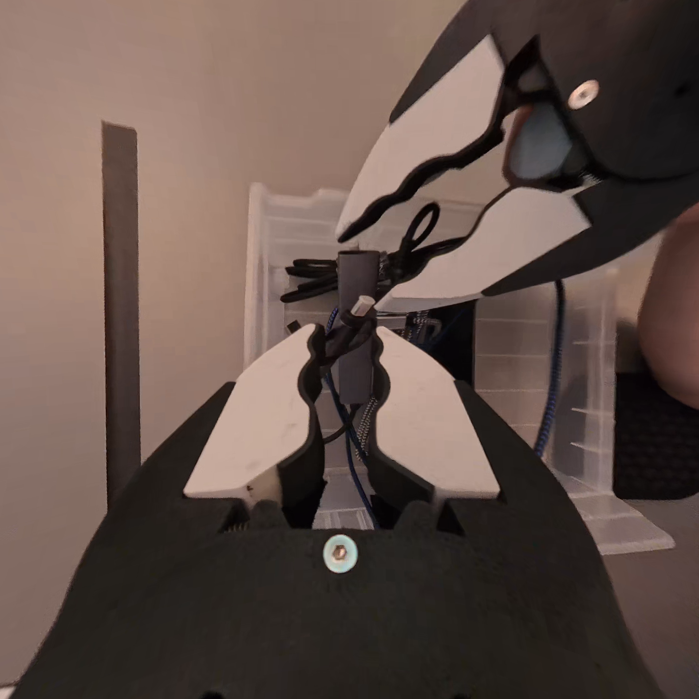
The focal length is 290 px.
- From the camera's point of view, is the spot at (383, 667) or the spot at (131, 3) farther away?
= spot at (131, 3)
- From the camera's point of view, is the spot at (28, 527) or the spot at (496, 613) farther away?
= spot at (28, 527)
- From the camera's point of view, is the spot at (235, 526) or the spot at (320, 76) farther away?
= spot at (320, 76)
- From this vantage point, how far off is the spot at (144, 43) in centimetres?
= 23.3
